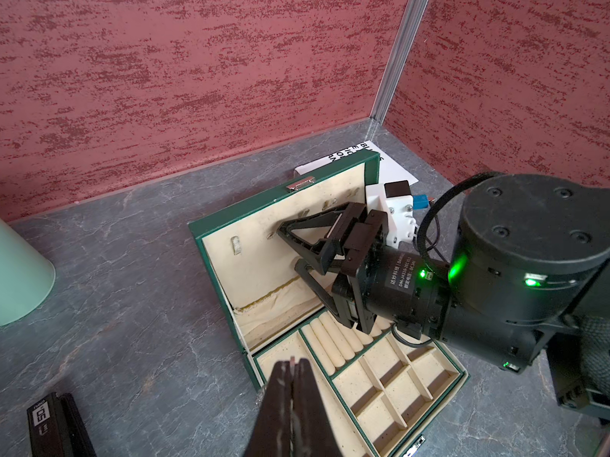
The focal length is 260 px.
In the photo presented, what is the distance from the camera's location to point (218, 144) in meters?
0.589

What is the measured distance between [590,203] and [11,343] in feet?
1.890

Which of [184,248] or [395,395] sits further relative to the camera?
[184,248]

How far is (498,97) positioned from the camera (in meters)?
0.573

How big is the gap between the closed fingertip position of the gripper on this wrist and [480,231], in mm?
103

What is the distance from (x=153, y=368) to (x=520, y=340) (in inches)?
15.26

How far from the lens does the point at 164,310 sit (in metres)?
0.376

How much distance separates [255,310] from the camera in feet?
1.036

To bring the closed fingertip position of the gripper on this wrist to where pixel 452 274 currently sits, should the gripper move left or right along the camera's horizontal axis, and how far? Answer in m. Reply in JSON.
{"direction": "right", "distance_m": 0.092}

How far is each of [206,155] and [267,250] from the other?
395 millimetres

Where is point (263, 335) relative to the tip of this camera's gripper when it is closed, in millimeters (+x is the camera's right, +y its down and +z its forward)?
(-49, 78, 231)

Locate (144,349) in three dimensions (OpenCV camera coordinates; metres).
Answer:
(-0.221, 0.157, 0.342)

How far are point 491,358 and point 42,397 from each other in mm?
470

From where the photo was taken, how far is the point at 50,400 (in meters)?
0.270

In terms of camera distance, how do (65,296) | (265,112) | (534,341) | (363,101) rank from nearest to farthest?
(534,341) → (65,296) → (265,112) → (363,101)

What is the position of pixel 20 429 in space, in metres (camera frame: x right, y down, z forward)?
(-0.325, 0.216, 0.276)

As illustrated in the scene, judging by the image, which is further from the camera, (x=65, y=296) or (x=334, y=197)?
(x=65, y=296)

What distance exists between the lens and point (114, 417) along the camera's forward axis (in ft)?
0.974

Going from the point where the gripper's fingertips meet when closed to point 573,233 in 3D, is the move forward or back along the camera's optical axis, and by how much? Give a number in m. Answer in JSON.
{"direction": "forward", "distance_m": 0.019}

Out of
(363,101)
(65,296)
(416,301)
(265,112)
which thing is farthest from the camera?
(363,101)

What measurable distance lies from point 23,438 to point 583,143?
3.048 ft

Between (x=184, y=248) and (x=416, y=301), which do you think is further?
(x=184, y=248)

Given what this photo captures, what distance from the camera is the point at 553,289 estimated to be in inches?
4.71

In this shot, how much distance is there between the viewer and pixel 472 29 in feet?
1.868

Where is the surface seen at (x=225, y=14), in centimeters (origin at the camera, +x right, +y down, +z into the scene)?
(-13.6, -33.8, 42.5)

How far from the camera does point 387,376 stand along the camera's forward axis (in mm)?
332

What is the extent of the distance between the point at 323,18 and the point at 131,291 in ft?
1.977
